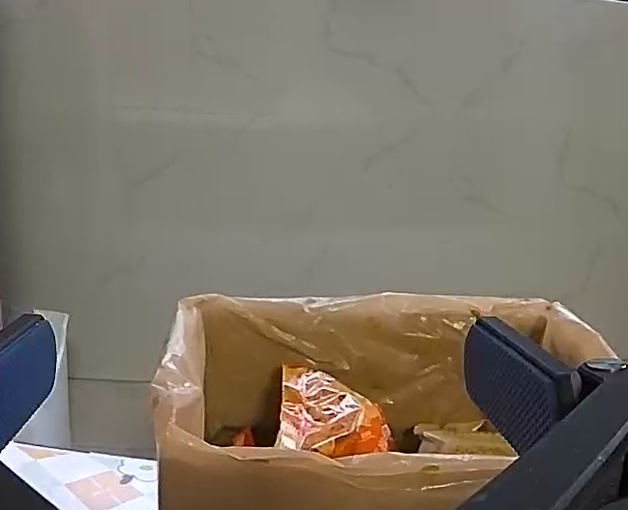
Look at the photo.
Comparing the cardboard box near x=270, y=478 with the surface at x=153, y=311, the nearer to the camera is the cardboard box near x=270, y=478.
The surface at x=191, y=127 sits 1.55 m from the camera.
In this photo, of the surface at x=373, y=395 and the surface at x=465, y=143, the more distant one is the surface at x=465, y=143.
